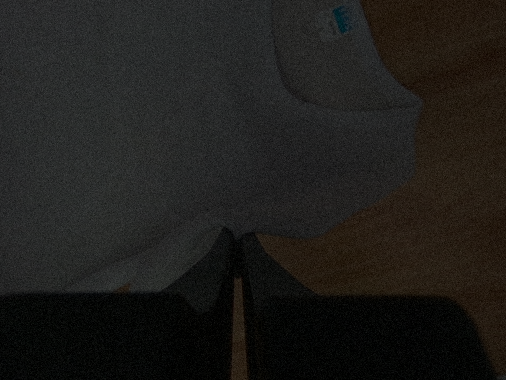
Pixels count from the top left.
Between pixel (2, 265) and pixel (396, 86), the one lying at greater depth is pixel (2, 265).
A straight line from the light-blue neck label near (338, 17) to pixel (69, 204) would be 321 millimeters long.
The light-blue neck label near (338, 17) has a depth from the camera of 276 millimeters.
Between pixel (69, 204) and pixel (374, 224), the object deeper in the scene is pixel (69, 204).
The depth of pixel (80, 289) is 370 millimeters.
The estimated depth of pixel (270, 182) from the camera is 310 millimeters.
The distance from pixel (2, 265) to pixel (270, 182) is 343 millimeters.
